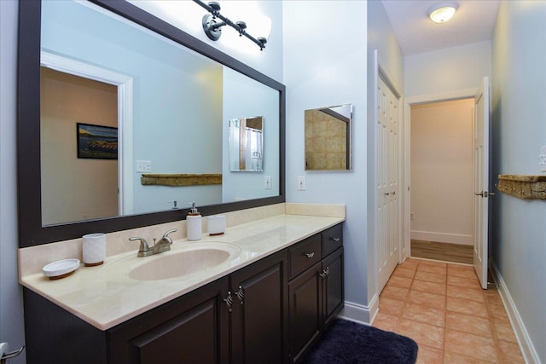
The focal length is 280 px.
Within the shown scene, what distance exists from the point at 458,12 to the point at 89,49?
3157mm

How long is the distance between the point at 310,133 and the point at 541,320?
1.75m

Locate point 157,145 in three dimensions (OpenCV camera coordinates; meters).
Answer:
(-0.61, -0.19, 1.48)

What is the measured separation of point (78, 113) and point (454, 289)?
10.6ft

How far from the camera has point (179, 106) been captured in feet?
5.30

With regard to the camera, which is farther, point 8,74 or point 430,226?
point 430,226

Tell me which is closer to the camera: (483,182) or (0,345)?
(0,345)

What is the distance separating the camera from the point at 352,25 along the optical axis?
6.78 feet

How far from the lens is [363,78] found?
2037 millimetres

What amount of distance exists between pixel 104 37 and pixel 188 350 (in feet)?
4.23

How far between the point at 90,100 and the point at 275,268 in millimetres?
1113

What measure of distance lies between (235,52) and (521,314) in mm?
2586

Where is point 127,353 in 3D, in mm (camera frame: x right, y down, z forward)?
(-378, 446, 731)

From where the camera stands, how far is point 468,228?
4254 mm

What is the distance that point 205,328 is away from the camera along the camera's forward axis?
956mm

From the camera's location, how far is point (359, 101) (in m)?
2.05

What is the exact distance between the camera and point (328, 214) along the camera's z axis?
2.19m

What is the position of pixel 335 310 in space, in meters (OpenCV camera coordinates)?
(0.45, 0.92, 2.00)

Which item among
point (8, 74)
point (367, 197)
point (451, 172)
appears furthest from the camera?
point (451, 172)

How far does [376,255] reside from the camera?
7.71 ft

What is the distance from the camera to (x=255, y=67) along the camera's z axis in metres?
2.10

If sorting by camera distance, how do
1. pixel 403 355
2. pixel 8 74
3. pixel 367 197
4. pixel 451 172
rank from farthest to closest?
pixel 451 172 > pixel 367 197 > pixel 403 355 > pixel 8 74

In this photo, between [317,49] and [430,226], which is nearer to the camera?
[317,49]
